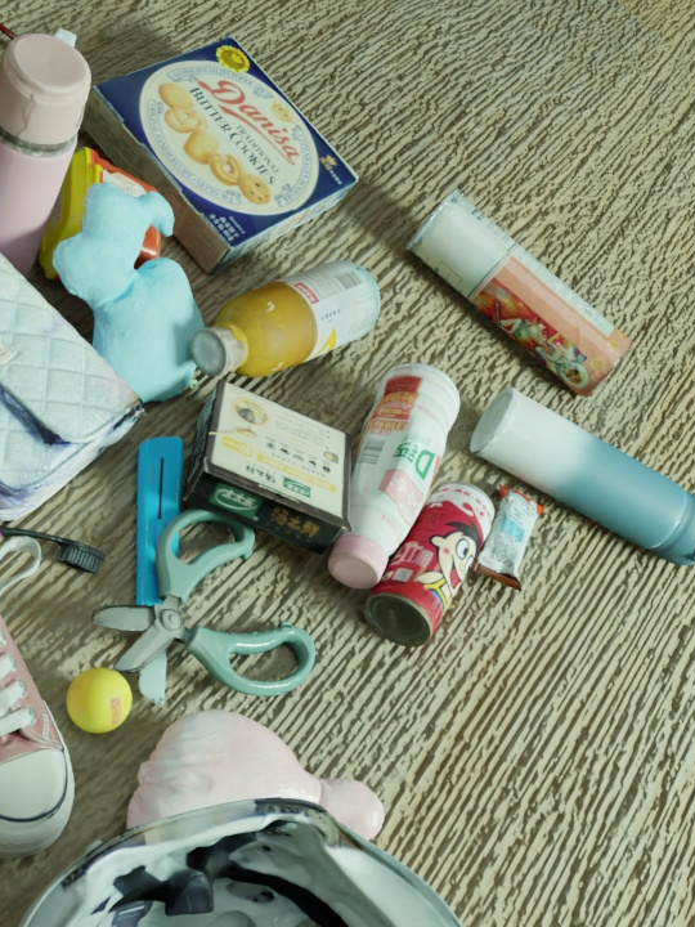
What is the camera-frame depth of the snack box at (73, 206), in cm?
91.4
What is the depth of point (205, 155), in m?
1.004
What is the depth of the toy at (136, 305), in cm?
87.0
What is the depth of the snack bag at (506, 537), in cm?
94.7
